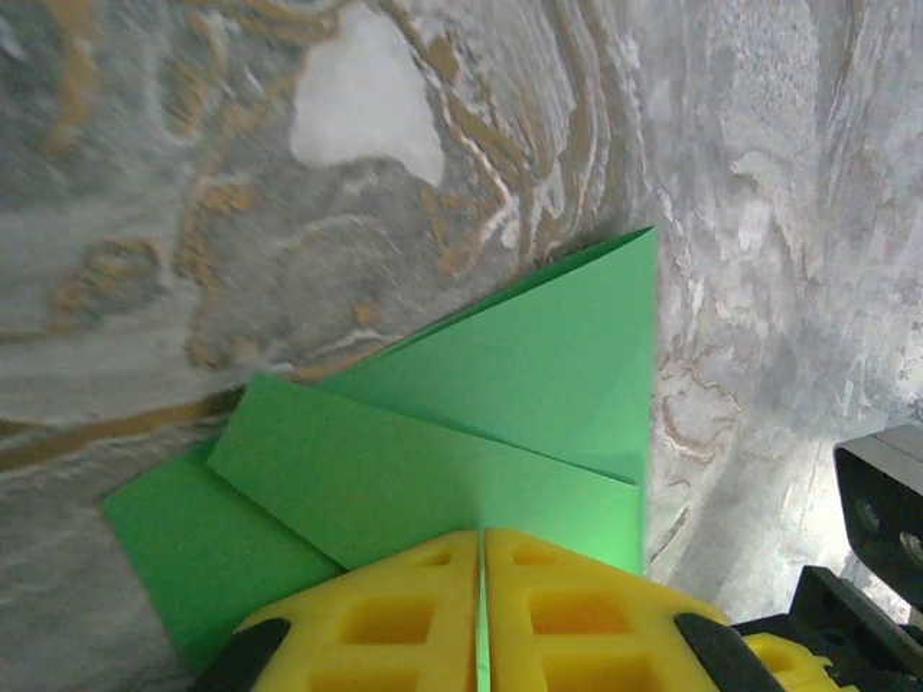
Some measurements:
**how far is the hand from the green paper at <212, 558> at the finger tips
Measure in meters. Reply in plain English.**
From the end effector fingertips to the green paper at <212, 558> it is 0.045 meters.

